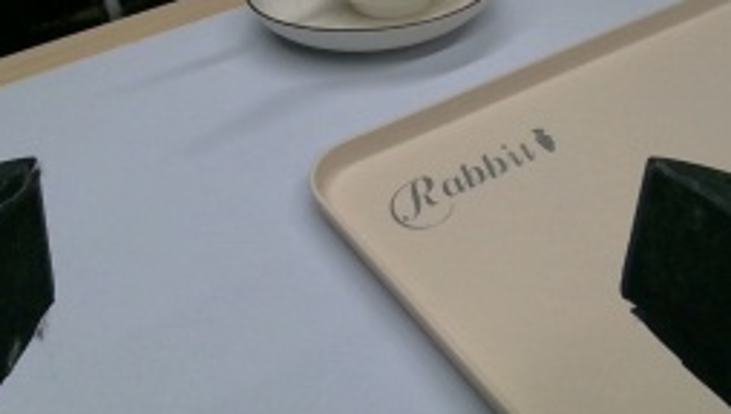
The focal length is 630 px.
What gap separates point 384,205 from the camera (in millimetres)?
304

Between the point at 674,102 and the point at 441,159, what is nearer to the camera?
the point at 441,159

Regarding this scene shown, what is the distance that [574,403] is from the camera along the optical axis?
22.5 centimetres

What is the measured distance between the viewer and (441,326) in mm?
239

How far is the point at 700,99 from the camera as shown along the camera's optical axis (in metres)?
0.354

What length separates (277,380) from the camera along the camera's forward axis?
0.776 feet

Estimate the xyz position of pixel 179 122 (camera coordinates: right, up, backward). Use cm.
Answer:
(-11.4, 5.2, -37.3)

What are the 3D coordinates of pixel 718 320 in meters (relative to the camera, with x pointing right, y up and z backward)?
(0.045, -0.014, -0.086)

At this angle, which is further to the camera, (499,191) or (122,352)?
(499,191)

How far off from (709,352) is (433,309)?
0.562ft

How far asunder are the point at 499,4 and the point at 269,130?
211 mm

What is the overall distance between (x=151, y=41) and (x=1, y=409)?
12.21 inches

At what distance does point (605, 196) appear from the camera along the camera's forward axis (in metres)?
0.300

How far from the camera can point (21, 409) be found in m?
0.229

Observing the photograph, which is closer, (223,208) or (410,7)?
(223,208)

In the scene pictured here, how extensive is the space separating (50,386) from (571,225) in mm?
229

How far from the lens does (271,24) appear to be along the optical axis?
40.6 centimetres

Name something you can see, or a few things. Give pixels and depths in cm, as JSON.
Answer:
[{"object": "tray", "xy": [692, 96], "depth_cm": 35.8}]
